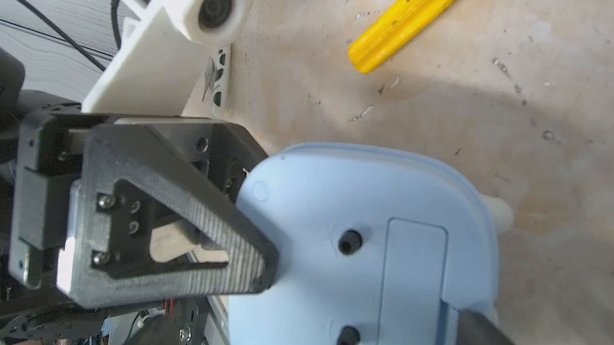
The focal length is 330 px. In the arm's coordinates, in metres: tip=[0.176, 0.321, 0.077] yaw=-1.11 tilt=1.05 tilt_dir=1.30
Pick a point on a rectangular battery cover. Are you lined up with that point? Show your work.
Rectangular battery cover: at (412, 277)
Going straight down, the gripper lands at: (350, 309)
Gap right in the image ≈ 0.017 m
Gap up in the image ≈ 0.011 m
Image right, in the arm's axes = (cos(yaw), sin(yaw)) = (cos(-1.11), sin(-1.11)) = (0.445, -0.896)
Image up, in the arm's axes = (-sin(yaw), cos(yaw)) = (0.896, 0.445)
Move = gap right × image right + gap up × image up = 0.017 × (0.445, -0.896) + 0.011 × (0.896, 0.445) = (0.017, -0.010) m
Target = tip + move = (0.176, 0.321) + (0.017, -0.010) = (0.193, 0.311) m
Length of the move = √(0.017² + (-0.010)²) = 0.01972 m
Lined up (within 0.02 m)? 0.01972 < 0.02, so yes
